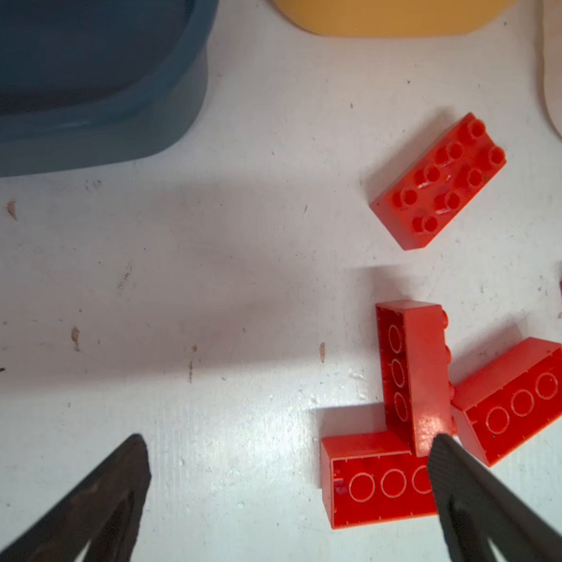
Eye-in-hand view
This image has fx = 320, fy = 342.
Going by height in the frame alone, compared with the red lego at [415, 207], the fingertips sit lower.
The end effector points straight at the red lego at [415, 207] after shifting 6.5cm right and 4.6cm up.
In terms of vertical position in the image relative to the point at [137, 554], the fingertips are further up.
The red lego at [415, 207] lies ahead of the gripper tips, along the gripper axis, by 9.2cm.
